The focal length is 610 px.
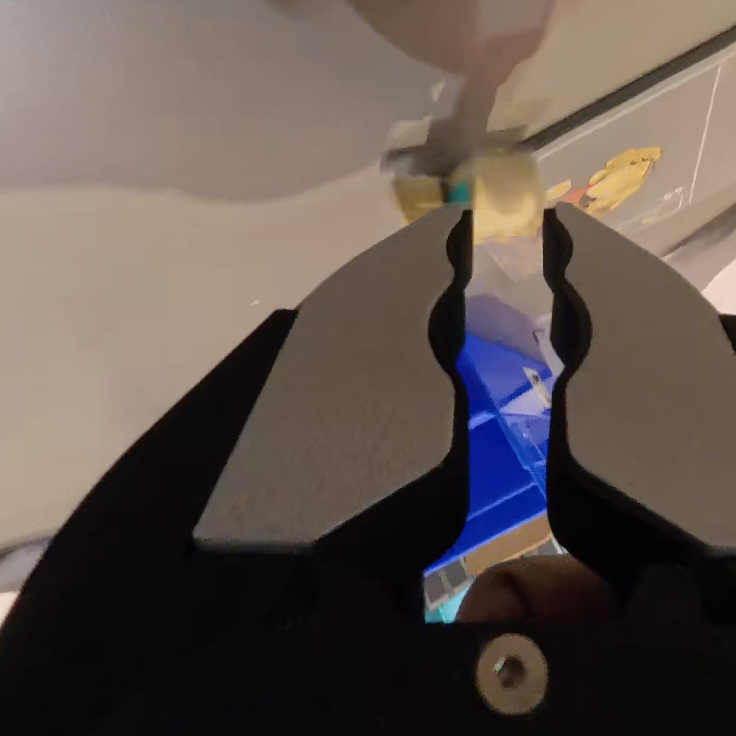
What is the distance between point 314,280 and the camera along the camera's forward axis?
20.9 cm

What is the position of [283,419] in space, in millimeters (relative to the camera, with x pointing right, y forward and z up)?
(-9, 83, -5)

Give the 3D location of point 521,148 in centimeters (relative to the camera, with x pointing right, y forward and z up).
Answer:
(4.6, 17.0, 6.7)

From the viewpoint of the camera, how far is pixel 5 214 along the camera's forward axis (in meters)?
0.138

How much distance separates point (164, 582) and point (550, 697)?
0.039 m

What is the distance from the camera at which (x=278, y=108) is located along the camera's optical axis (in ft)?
0.424

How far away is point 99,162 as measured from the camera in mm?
130

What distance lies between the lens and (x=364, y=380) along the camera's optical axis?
0.283 feet

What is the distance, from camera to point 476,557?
2.345 m

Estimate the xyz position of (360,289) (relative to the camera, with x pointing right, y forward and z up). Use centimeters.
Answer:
(0.0, 10.1, 1.4)

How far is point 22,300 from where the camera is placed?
0.168m

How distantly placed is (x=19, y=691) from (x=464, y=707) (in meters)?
0.038

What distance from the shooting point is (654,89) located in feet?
0.516

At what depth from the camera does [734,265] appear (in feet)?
1.055
